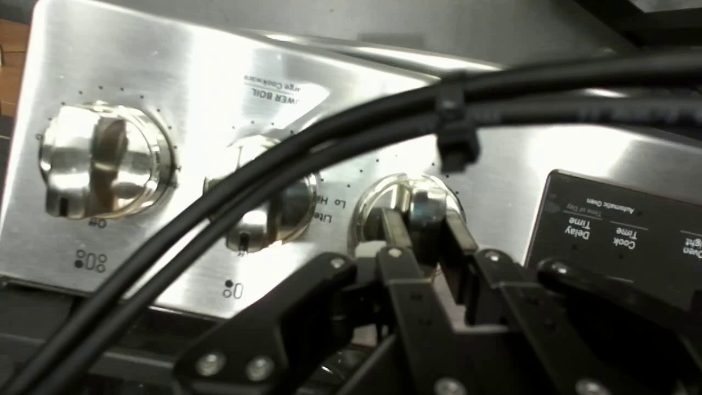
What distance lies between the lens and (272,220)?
166mm

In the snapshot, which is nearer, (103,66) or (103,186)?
(103,186)

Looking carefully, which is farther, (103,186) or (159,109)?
(159,109)

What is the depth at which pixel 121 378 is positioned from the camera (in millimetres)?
199

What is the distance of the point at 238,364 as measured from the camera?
83 millimetres

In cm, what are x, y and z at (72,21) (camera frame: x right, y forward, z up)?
(-12.5, 18.0, 7.9)

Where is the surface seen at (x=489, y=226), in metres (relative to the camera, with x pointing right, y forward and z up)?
(0.069, 0.202, -0.014)

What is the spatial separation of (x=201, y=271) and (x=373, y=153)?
10.2cm

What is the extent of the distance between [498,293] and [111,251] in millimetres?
177

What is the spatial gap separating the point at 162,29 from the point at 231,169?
2.90 inches

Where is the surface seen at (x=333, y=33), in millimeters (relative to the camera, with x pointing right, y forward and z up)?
(-50, 1055, 430)

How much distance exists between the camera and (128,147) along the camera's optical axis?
17.0 cm

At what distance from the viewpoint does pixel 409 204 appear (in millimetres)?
168

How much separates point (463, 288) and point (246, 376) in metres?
0.09

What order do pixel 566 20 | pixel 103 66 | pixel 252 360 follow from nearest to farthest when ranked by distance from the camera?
pixel 252 360, pixel 103 66, pixel 566 20

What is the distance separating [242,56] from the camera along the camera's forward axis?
0.607ft

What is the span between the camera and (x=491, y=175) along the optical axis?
0.20m

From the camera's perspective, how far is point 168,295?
0.644 feet

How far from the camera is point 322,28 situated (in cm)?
105.2

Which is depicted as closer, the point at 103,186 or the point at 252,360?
the point at 252,360

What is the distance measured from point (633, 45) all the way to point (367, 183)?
1157 millimetres

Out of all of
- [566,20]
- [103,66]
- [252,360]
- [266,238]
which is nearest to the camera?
[252,360]

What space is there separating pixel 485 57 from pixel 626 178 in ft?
3.12
